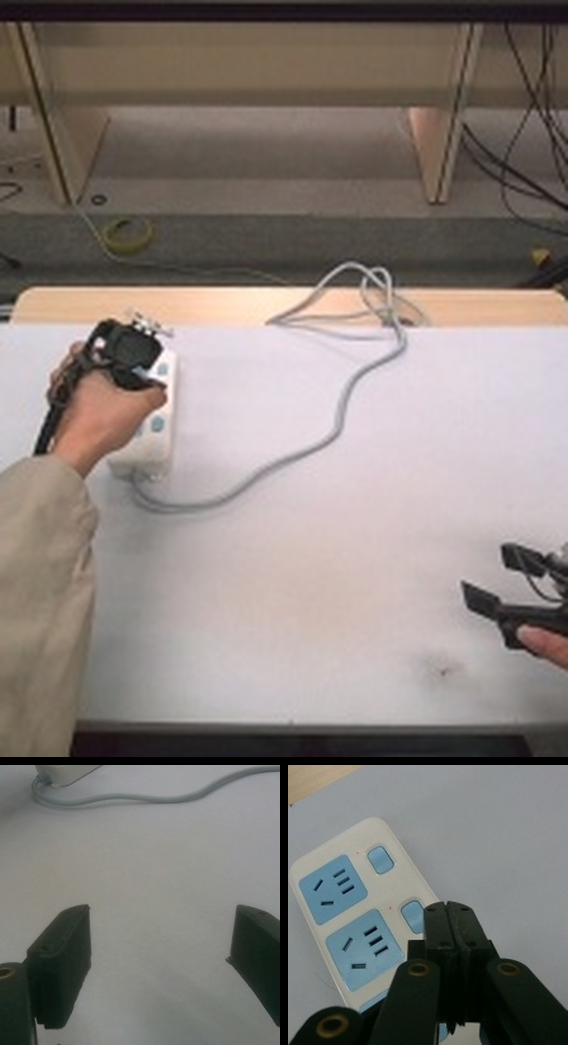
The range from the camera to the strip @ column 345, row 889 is 15.9 cm.
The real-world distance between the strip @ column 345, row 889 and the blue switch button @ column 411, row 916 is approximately 4.3 cm.
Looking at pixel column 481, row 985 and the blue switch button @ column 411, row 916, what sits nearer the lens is pixel column 481, row 985.
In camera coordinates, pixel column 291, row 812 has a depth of 22.2 cm.
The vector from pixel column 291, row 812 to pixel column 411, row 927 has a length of 15.5 cm.
